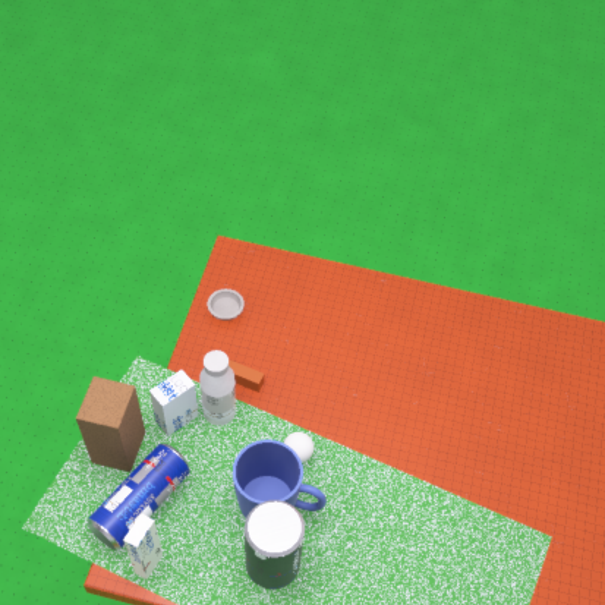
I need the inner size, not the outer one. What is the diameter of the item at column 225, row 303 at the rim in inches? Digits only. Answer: 1.7
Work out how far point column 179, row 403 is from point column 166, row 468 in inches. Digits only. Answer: 3.3
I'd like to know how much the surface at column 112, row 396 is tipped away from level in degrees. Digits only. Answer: 0
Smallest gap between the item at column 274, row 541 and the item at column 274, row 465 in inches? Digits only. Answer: 0.3
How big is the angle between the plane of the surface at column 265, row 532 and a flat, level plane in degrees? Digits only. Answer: 0
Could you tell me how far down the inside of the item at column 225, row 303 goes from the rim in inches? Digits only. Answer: 0.4
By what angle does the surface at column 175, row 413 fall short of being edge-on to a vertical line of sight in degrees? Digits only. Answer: 0
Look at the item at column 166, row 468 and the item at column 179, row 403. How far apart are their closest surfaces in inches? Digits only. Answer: 1.1
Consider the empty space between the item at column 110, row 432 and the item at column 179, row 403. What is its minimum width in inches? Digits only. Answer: 0.7
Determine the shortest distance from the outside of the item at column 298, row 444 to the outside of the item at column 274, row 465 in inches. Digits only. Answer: 0.7
